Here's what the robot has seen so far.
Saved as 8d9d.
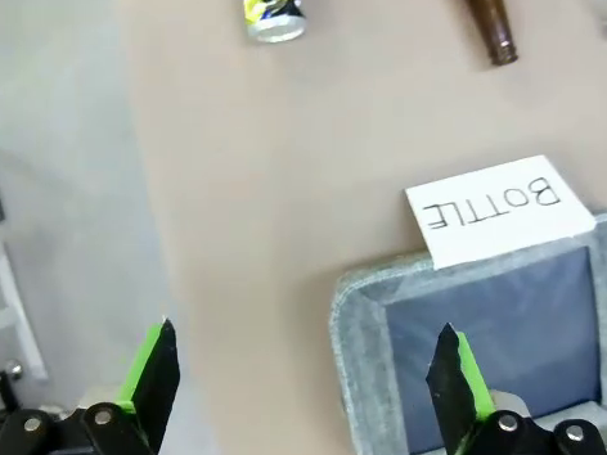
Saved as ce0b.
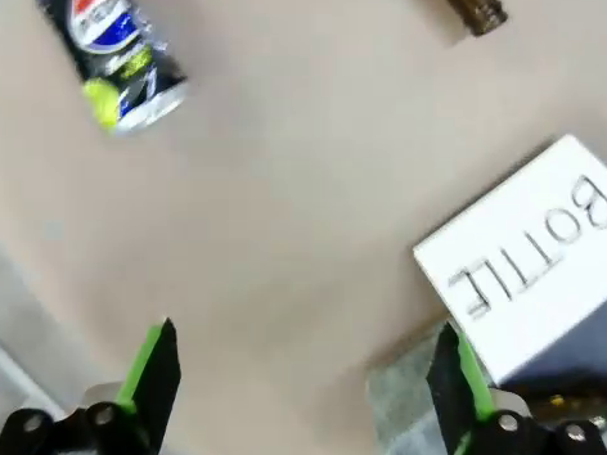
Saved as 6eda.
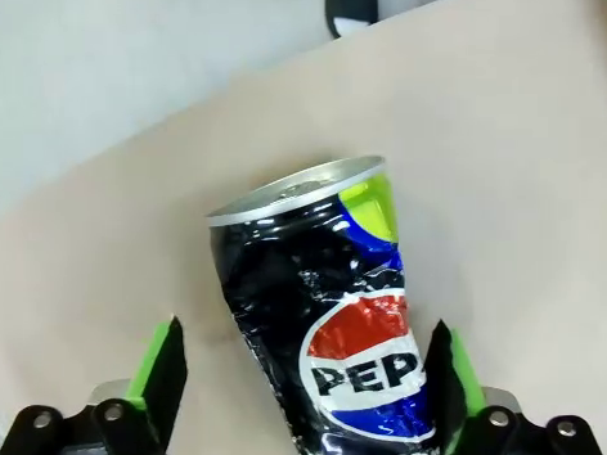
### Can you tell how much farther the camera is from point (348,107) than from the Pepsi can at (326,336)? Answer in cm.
3 cm

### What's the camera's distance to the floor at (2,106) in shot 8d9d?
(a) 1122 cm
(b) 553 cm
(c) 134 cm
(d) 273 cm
(c)

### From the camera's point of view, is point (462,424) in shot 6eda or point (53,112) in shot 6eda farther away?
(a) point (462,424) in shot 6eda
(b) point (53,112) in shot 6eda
(b)

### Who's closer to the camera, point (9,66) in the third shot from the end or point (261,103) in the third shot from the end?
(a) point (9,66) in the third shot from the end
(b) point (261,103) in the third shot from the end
(b)

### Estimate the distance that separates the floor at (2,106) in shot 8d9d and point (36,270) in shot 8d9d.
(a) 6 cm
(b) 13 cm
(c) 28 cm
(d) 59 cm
(d)

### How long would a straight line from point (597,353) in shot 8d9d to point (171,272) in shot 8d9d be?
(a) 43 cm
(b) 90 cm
(a)

